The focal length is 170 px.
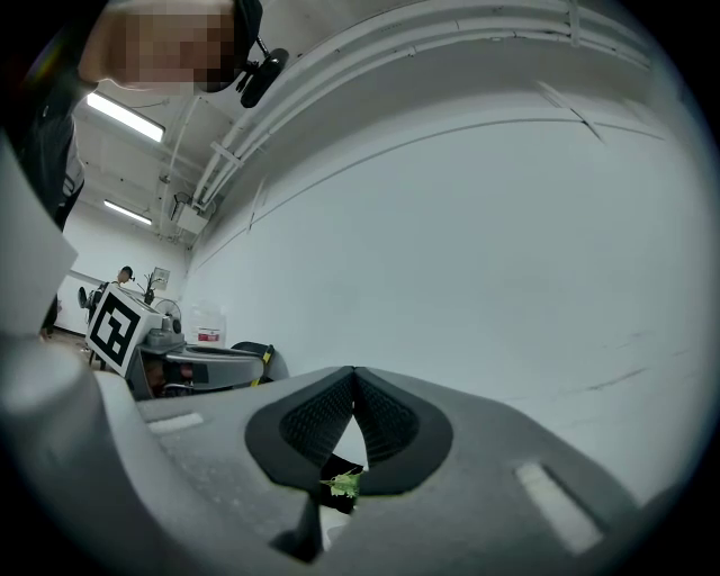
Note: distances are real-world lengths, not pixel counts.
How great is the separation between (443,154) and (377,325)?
76.5 cm

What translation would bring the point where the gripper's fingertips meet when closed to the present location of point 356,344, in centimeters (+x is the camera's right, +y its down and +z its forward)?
(-0.2, 14.9, 47.3)

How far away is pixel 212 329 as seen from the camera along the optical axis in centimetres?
111.3

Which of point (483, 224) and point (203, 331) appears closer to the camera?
point (483, 224)

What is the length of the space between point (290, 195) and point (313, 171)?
0.240 m

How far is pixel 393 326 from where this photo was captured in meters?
0.532

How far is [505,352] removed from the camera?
353 mm

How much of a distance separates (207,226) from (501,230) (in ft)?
14.988

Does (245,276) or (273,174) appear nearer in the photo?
(245,276)

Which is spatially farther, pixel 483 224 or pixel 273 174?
pixel 273 174

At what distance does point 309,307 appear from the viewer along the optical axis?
2.410ft

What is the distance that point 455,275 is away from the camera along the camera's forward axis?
0.474 m

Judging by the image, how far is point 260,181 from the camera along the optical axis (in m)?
1.705

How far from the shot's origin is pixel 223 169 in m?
1.333

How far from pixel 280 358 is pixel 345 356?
386mm

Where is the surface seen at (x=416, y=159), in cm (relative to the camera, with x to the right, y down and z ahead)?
(26.5, -58.3, 64.9)

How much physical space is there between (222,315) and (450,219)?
5.574 ft

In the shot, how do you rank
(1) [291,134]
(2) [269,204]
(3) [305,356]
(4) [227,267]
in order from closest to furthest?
(3) [305,356]
(2) [269,204]
(4) [227,267]
(1) [291,134]

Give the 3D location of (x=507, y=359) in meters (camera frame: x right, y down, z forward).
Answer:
(0.392, 0.190, 0.345)

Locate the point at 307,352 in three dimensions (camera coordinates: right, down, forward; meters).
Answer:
(-0.215, 0.277, 0.680)

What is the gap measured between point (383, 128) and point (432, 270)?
40.04 inches

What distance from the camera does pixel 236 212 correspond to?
1.877 m

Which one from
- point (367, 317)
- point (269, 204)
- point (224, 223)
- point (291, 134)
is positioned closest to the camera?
point (367, 317)

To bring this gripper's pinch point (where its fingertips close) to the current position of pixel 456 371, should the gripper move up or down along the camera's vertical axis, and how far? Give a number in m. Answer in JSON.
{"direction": "down", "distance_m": 0.180}

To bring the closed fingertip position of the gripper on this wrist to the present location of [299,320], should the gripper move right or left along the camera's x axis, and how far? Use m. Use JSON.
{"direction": "left", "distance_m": 0.260}

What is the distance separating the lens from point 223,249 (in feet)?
5.796

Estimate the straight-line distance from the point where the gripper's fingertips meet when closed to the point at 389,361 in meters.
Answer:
0.451
